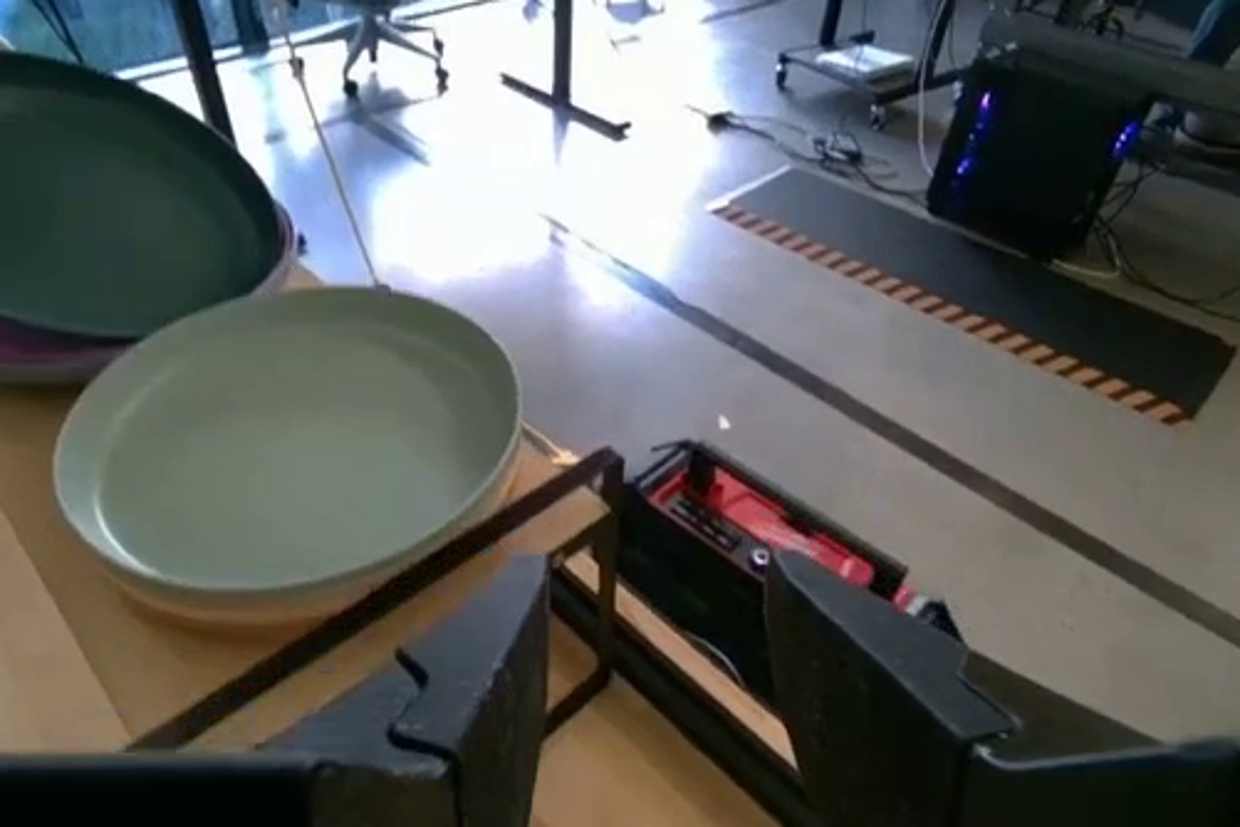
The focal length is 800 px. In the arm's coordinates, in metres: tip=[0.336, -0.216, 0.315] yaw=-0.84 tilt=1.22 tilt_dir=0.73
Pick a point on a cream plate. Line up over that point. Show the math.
Cream plate: pixel (251, 590)
Where the gripper would land: below the image
Offset right in the image: about -0.120 m
Offset up in the image: about 0.101 m
Image right, in the arm's axes = (cos(yaw), sin(yaw)) = (cos(-0.84), sin(-0.84)) = (0.667, -0.745)
Image up, in the arm's axes = (-sin(yaw), cos(yaw)) = (0.745, 0.667)
Move = offset right * image right + offset up * image up = -0.120 * (0.667, -0.745) + 0.101 * (0.745, 0.667) = (-0.005, 0.157) m
Goal = tip + move = (0.336, -0.216) + (-0.005, 0.157) = (0.331, -0.059) m
Length of the move = sqrt((-0.005)^2 + 0.157^2) = 0.157 m
Already lined up (within 0.02 m)? 0.157 >= 0.02, so no
